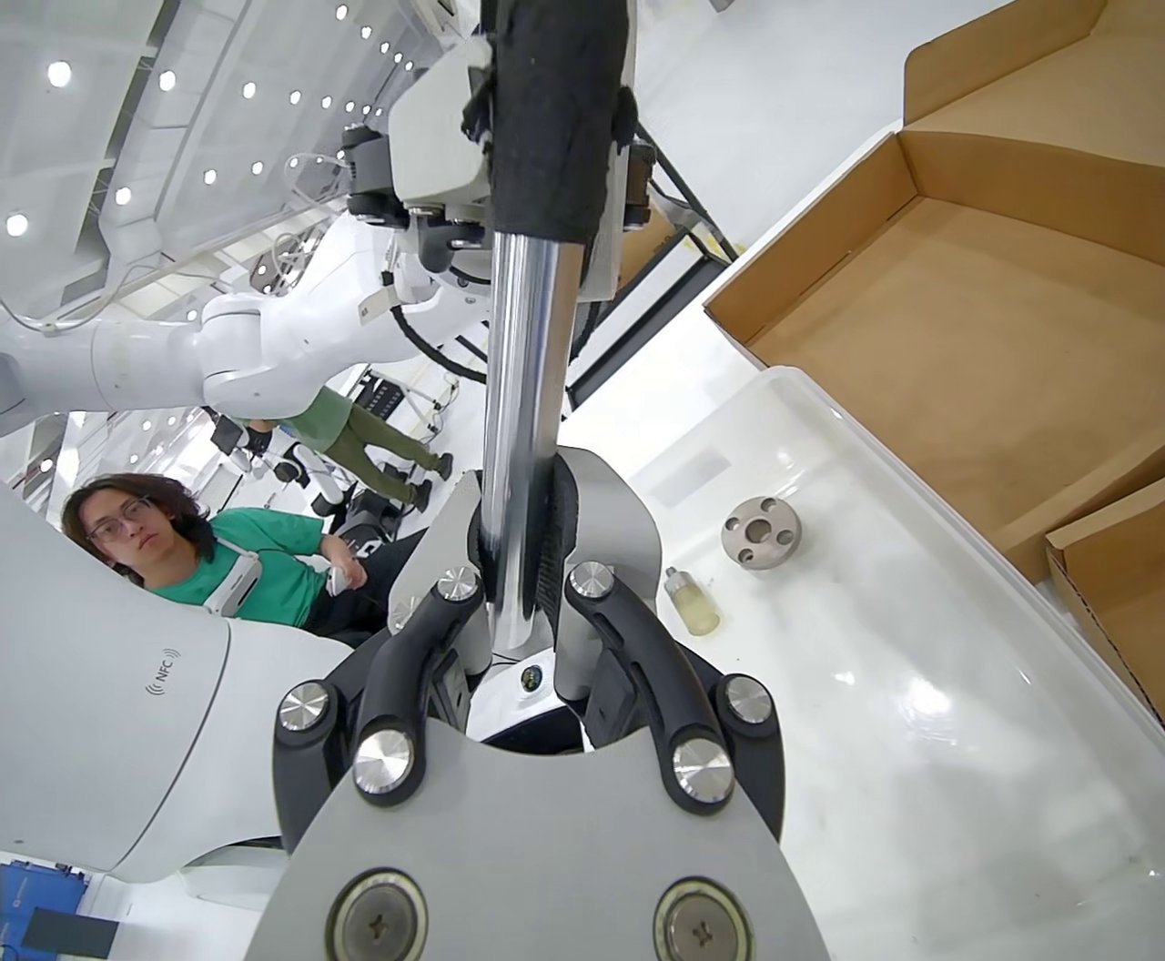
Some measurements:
### To hide the grey flanged cylinder @ (762, 529), which half of the photo should you cover, the left or right?
right

### Is the part of the white tray @ (977, 782) lost if only the right half of the frame is kept?
no

